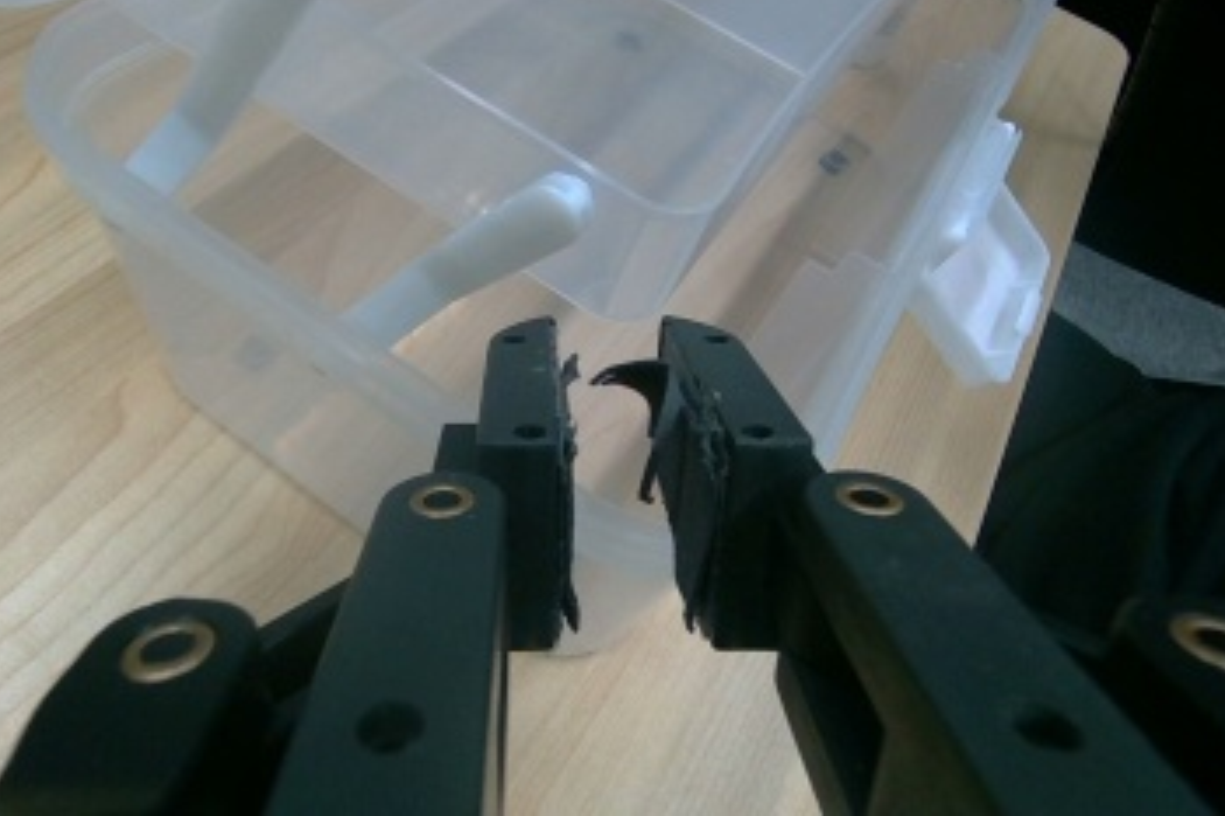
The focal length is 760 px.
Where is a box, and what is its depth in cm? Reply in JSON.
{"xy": [761, 106], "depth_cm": 36.9}
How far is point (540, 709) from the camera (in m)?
0.210
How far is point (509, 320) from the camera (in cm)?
27.8
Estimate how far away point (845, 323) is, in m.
0.179
